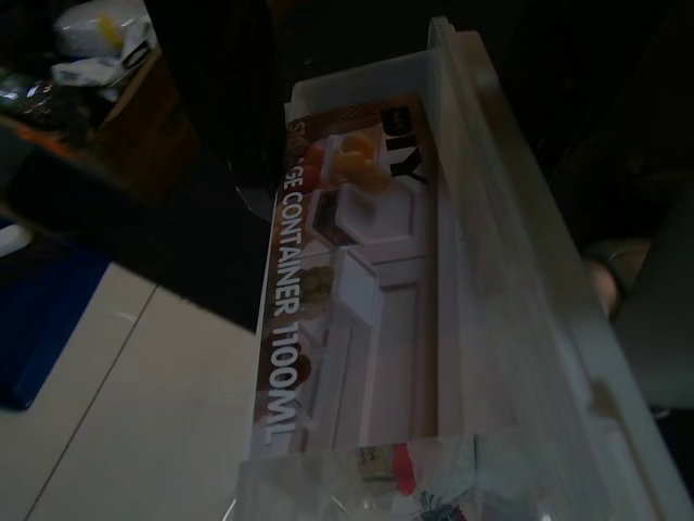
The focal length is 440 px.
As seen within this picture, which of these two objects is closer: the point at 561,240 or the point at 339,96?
the point at 561,240

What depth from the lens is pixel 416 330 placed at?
0.081 meters

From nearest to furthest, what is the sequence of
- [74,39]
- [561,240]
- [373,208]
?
[561,240] < [373,208] < [74,39]

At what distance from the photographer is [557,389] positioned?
0.061 metres

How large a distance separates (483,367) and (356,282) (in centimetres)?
2.8

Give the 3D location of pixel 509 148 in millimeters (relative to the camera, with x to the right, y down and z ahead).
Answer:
(27, -18, 72)

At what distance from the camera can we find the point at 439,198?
0.093 meters

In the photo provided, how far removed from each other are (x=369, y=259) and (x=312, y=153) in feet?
0.094

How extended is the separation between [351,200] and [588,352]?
0.051 m

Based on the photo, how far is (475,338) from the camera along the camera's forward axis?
8.2 cm

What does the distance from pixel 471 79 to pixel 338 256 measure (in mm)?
42

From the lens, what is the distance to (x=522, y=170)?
70 mm

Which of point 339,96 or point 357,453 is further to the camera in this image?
point 339,96

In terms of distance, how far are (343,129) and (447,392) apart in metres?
0.061

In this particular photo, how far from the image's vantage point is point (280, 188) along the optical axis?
0.092 m

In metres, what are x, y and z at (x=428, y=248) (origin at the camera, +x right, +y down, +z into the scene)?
(0.016, -0.001, 0.088)

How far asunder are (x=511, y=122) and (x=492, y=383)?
0.046m

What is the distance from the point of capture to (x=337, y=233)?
0.087 metres

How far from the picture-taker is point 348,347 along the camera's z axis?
0.254ft

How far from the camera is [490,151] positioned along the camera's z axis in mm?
74

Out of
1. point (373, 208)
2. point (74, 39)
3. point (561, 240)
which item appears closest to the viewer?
point (561, 240)

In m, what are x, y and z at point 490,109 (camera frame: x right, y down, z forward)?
(0.026, -0.026, 0.078)

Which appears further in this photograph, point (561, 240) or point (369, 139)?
point (369, 139)
